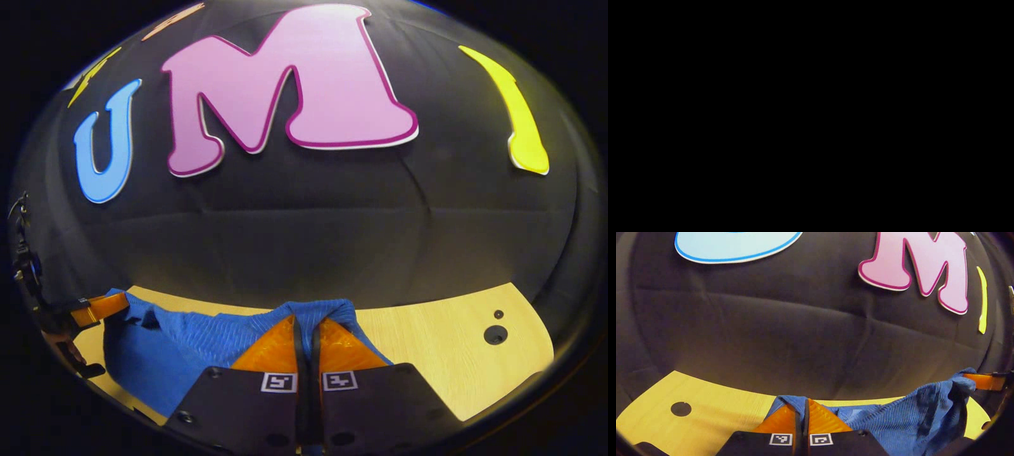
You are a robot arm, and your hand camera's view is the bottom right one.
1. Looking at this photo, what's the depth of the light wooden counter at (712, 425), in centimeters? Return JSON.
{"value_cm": 20.9}
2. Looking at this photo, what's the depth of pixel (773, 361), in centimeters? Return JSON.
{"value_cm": 28.5}
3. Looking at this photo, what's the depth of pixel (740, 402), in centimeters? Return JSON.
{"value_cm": 30.0}
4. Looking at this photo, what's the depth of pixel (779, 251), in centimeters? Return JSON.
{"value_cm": 18.9}
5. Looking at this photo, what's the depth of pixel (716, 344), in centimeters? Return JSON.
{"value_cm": 25.1}
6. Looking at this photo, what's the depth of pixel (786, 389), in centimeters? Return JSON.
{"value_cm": 32.8}
